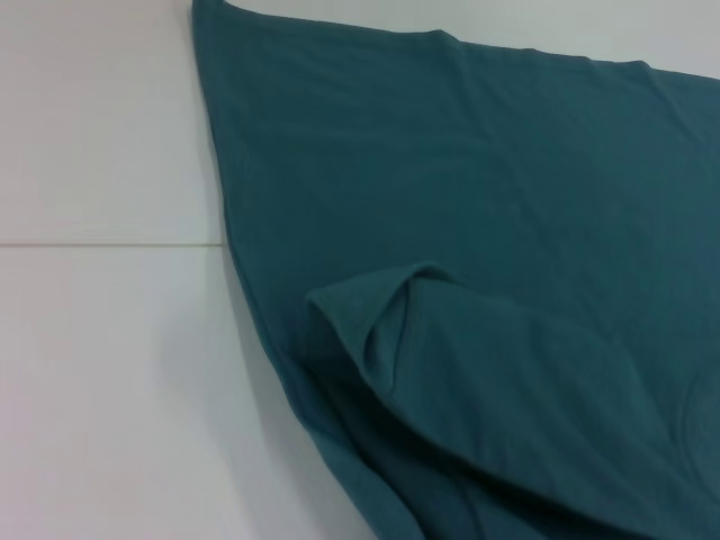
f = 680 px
What is the distance between the camera and point (390, 342)? Tell me briefly.
=> That's 11.3 in.
How far is point (437, 87) from where the picture was taken? Tell me briefly.
=> Approximately 18.2 in.
If you stretched a string from point (20, 473) straight to point (520, 493), how long would it be? Tell me briefly.
=> My estimate is 6.6 in.
Would you say point (477, 170) is behind point (520, 493), depth-wise, from the camera's view? (yes/no)
=> yes
Guess how far point (20, 473) is from the lens. Tell me briefly.
=> Estimated at 8.3 in.
Which is the far one, point (97, 62) or point (359, 55)? Tell me briefly.
=> Point (359, 55) lies farther out.
